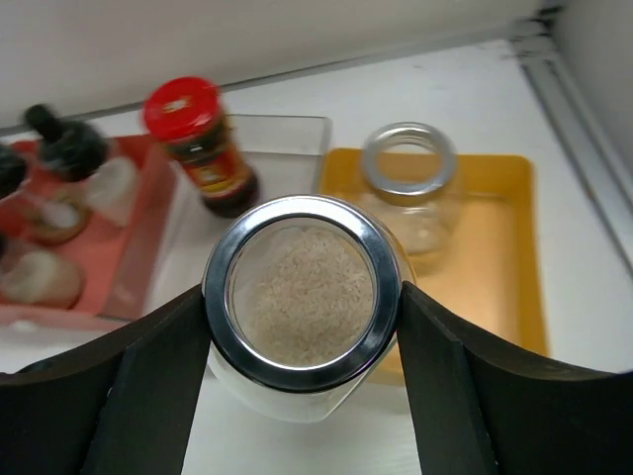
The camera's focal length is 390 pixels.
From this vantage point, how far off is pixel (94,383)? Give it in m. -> 0.070
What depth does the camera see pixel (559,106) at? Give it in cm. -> 42.3
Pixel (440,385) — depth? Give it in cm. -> 9.5
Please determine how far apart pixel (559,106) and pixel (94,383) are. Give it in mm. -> 497
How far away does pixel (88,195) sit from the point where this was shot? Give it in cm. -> 36.5
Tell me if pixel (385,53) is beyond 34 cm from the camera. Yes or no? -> Yes.
